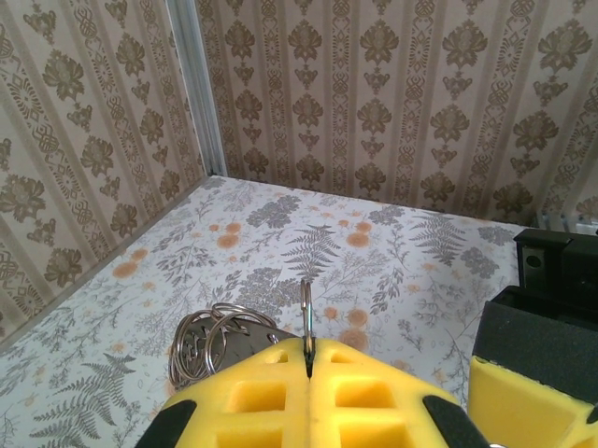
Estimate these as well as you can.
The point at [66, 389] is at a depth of 45.0 centimetres.
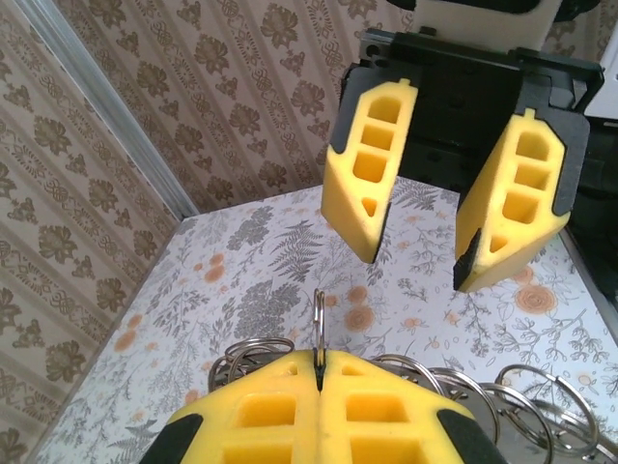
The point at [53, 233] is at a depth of 63.3 centimetres.
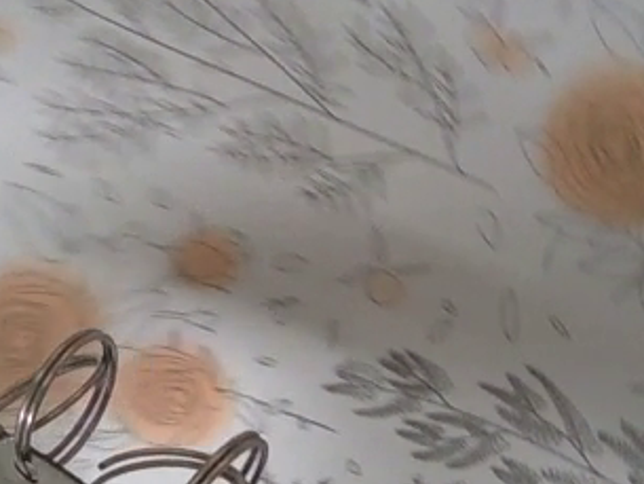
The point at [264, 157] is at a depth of 23.3 centimetres.
